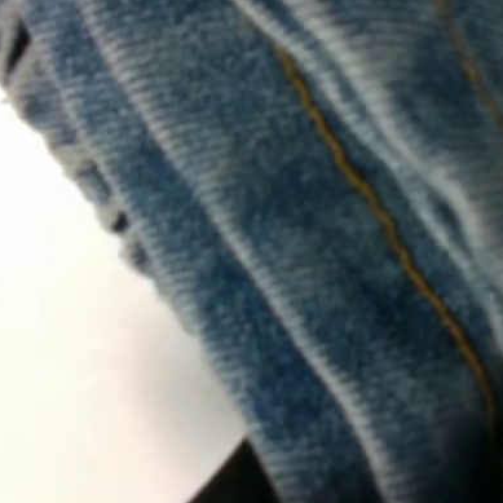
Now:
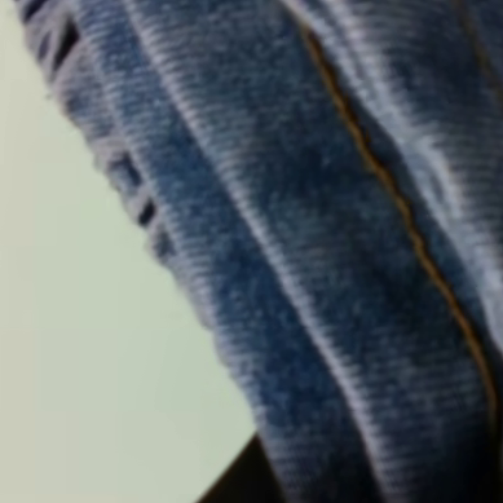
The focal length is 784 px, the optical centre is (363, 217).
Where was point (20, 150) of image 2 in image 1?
out of view
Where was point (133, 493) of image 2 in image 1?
out of view
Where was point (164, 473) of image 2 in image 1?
out of view
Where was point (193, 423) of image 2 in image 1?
out of view
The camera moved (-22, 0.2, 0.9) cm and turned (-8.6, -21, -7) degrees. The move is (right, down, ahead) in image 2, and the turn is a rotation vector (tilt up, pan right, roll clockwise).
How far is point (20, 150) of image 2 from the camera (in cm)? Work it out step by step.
In image 1: out of view, so can't triangulate
Depth by eye: about 16.0 cm
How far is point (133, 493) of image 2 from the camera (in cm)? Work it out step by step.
In image 1: out of view, so can't triangulate
Depth by eye: about 16.5 cm
